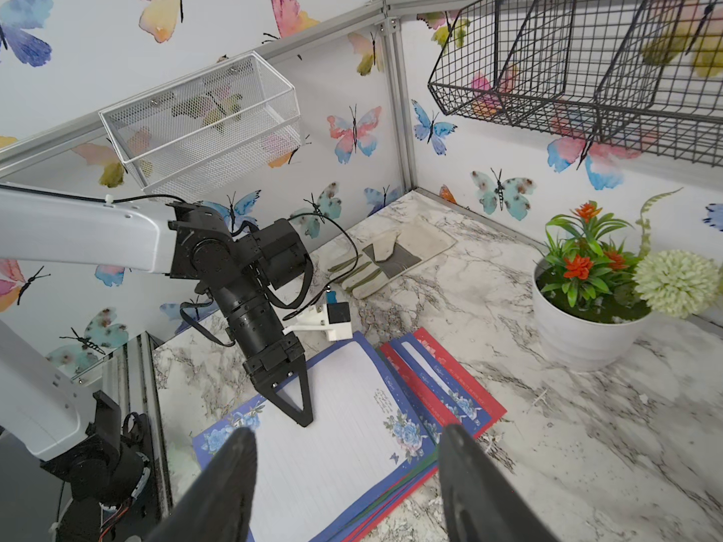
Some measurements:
- How far is the potted artificial plant from where the fingertips are?
1. 89 mm
2. 185 mm
3. 795 mm
4. 383 mm
- 4
